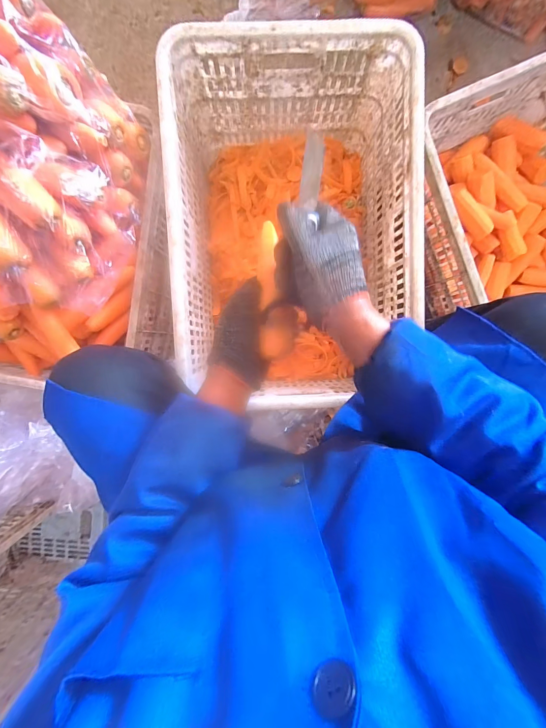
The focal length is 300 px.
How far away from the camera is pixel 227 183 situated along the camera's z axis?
2.434 ft

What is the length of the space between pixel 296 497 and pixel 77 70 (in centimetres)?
60.3

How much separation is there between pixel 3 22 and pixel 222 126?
0.406 m

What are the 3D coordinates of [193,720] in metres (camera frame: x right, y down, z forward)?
(-0.039, 0.177, 0.150)

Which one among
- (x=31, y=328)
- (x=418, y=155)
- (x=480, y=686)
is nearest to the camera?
(x=480, y=686)

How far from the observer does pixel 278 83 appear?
56.7cm

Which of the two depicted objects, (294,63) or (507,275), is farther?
(507,275)

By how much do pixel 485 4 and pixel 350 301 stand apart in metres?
0.997

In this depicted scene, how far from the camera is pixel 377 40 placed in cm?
49.3

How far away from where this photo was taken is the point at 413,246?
1.650ft

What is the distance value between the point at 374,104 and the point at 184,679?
871 mm

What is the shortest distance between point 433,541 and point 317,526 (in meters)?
0.083

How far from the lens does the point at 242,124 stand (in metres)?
0.670

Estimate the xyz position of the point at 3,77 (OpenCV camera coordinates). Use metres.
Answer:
(-0.310, -0.330, 0.348)

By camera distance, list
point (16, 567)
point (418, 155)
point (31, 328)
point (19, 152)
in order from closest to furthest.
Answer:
point (19, 152) → point (418, 155) → point (31, 328) → point (16, 567)

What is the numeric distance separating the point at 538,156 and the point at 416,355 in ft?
2.514

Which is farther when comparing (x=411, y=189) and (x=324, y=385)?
(x=324, y=385)

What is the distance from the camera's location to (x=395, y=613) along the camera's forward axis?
0.522 feet

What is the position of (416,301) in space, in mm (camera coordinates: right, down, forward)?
(244, -106, 512)

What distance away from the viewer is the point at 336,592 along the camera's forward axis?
0.177 metres

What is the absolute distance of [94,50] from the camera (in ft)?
2.624

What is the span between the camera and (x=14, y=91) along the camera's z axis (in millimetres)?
358

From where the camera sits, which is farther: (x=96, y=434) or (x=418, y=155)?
(x=418, y=155)
